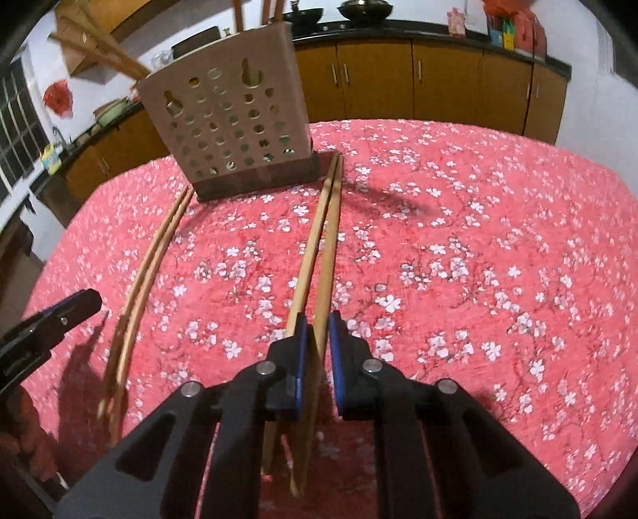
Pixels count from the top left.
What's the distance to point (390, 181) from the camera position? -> The camera is 200 mm from point (390, 181).
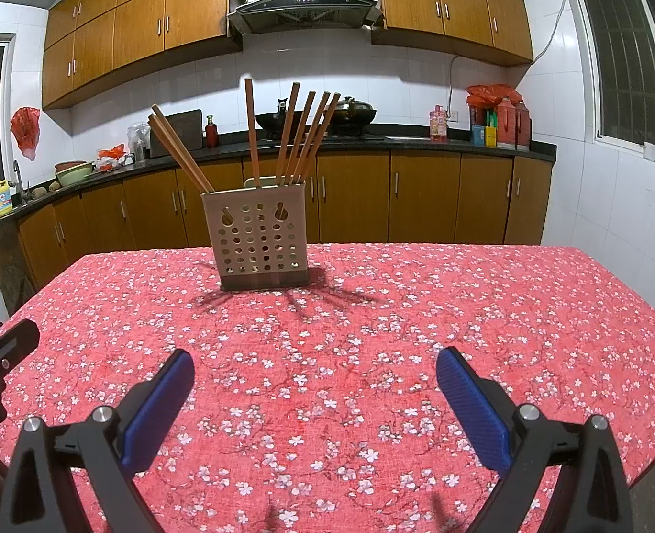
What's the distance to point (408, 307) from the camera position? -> The camera is 361 mm from point (408, 307).
